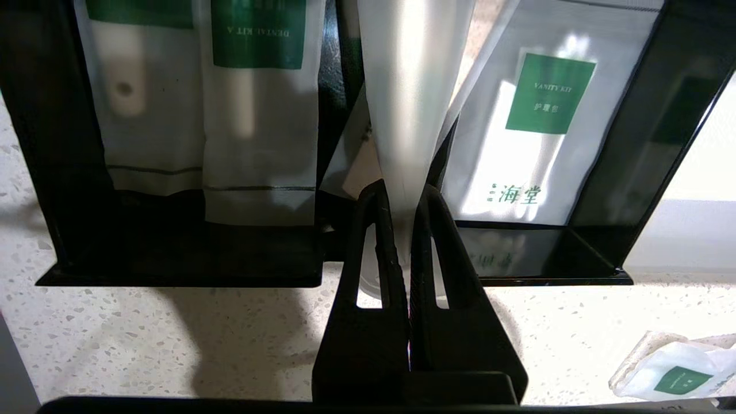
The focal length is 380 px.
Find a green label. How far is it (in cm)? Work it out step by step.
Pixel: (551, 94)
Edge pixels: (540, 132), (560, 58)
Size in pixels = √((560 - 540)² + (132 - 58)²) = 77 px
True size ≈ 2.8 cm
Depth = focal length × true size / size in pixels = 380 × 2.8 / 77 = 13.8 cm
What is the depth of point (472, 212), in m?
0.164
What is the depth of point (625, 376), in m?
0.283
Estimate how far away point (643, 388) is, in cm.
28.7
